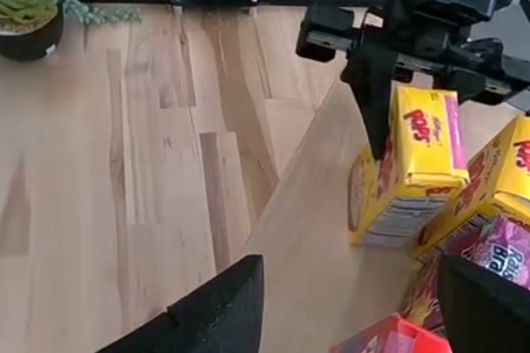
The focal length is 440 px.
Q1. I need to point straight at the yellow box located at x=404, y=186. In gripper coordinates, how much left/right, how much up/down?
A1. 4.7 centimeters right, 3.7 centimeters down.

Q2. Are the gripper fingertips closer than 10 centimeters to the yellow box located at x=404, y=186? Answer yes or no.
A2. No.

